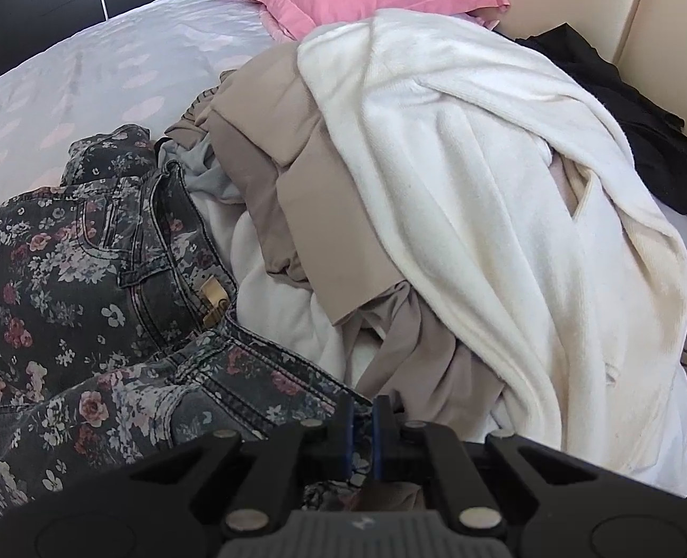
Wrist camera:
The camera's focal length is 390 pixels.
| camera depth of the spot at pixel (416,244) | 186 mm |
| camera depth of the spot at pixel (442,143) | 184 mm |
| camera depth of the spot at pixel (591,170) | 166 mm |
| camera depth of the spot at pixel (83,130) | 491 mm |
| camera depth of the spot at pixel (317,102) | 231 mm |
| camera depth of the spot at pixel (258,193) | 273 mm |
